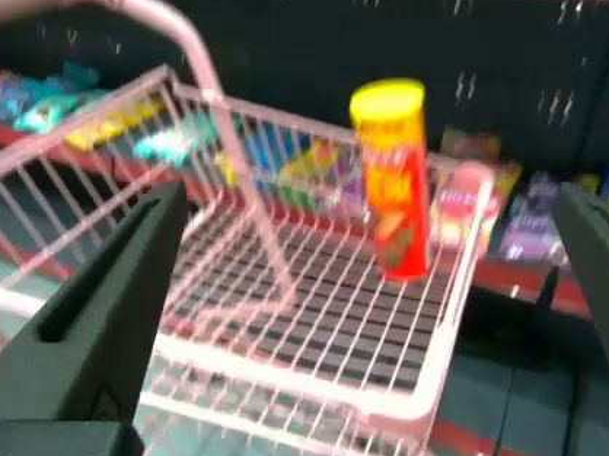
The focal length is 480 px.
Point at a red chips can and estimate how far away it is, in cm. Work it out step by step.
Location: (398, 181)
Endpoints: (365, 181), (427, 178)
Span in the image = √((427 - 365)² + (181 - 178)²) = 62 px
Real span ≈ 6.1 cm
Distance from the camera = focal length × real span / span in the image = 480 × 6.1 / 62 = 47.2 cm
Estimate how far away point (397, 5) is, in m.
0.836
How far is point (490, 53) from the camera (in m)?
0.818
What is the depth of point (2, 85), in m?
1.265
